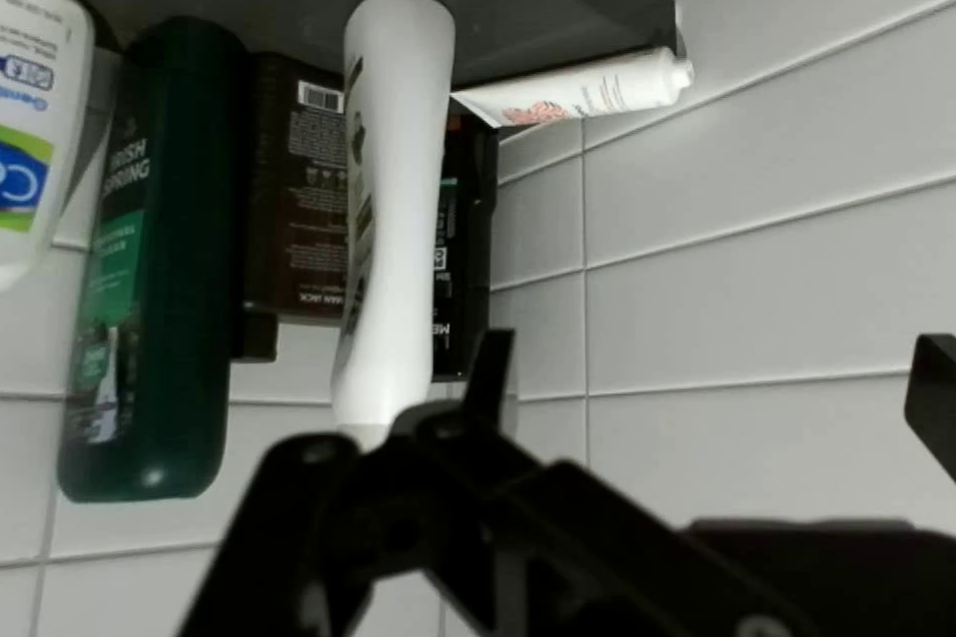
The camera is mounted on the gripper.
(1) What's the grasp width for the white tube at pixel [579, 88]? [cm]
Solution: 2.6 cm
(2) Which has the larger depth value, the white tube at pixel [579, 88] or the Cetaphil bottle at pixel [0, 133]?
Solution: The white tube lies farther out.
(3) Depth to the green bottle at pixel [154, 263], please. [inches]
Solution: About 12.6 in from the camera.
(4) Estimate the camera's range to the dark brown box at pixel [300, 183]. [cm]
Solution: Around 38.4 cm.
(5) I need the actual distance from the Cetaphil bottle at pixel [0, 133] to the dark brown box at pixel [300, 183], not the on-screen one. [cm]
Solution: Best guess: 12.4 cm.
